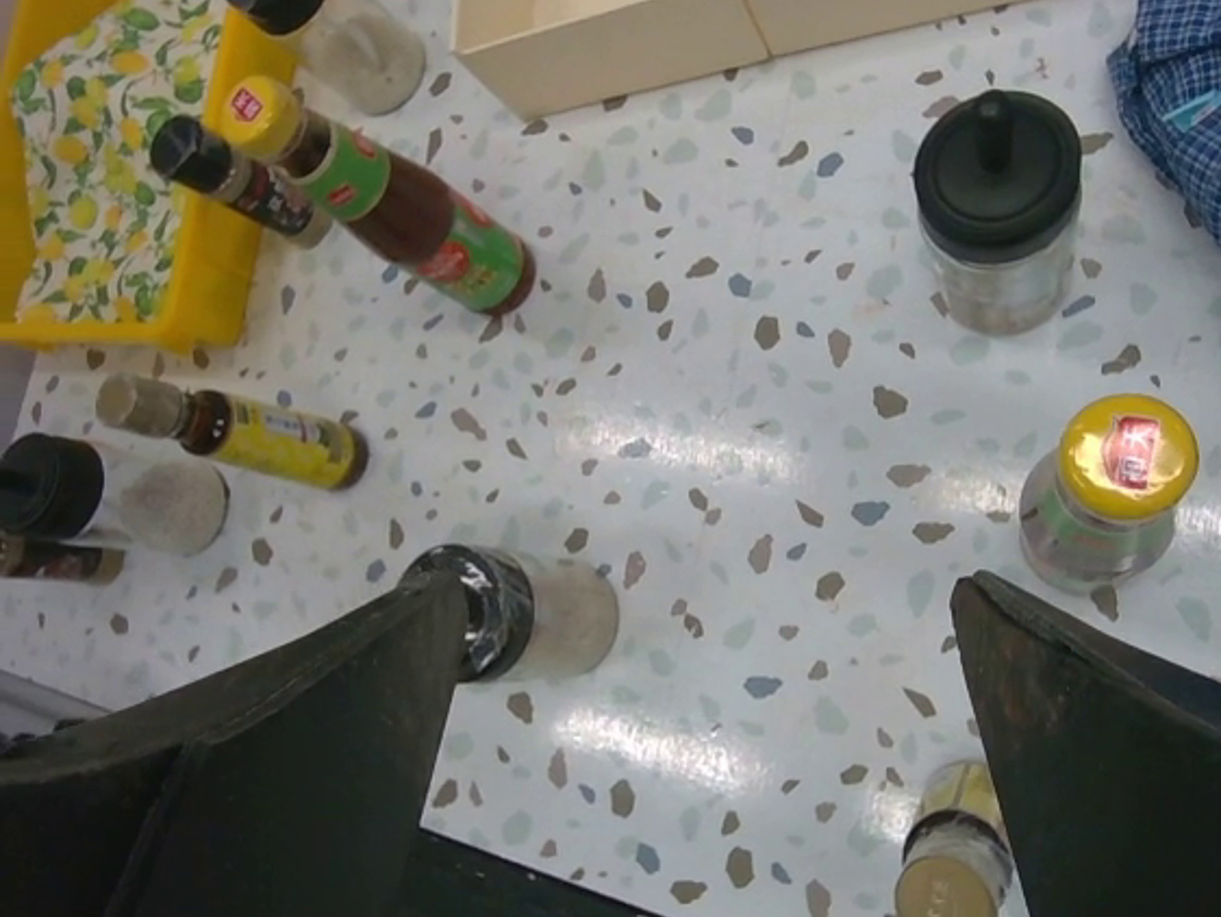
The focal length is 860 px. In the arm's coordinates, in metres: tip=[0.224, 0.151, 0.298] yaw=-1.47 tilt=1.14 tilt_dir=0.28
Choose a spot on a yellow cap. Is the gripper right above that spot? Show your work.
Yellow cap: at (1126, 455)
Going straight down, the gripper lands at: (925, 649)
Gap right in the image ~ 0.078 m
Gap up in the image ~ 0.039 m
Image right, in the arm's axes = (cos(yaw), sin(yaw)) = (cos(-1.47), sin(-1.47)) = (0.101, -0.995)
Image up, in the arm's axes = (-sin(yaw), cos(yaw)) = (0.995, 0.101)
Move = gap right * image right + gap up * image up = 0.078 * (0.101, -0.995) + 0.039 * (0.995, 0.101) = (0.047, -0.074) m
Target = tip + move = (0.224, 0.151) + (0.047, -0.074) = (0.271, 0.077) m
Length of the move = sqrt(0.047**2 + (-0.074)**2) = 0.088 m
Lined up (within 0.02 m)? 0.088 >= 0.02, so no
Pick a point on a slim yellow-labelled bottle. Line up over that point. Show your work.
Slim yellow-labelled bottle: at (287, 444)
Going straight down, the gripper lands at: (925, 649)
Gap right in the image ~ -0.339 m
Gap up in the image ~ 0.116 m
Image right, in the arm's axes = (cos(yaw), sin(yaw)) = (cos(-1.47), sin(-1.47)) = (0.101, -0.995)
Image up, in the arm's axes = (-sin(yaw), cos(yaw)) = (0.995, 0.101)
Move = gap right * image right + gap up * image up = -0.339 * (0.101, -0.995) + 0.116 * (0.995, 0.101) = (0.081, 0.349) m
Target = tip + move = (0.224, 0.151) + (0.081, 0.349) = (0.305, 0.500) m
Length of the move = sqrt(0.081**2 + 0.349**2) = 0.358 m
Lined up to begin with (within 0.02 m)? 0.358 >= 0.02, so no
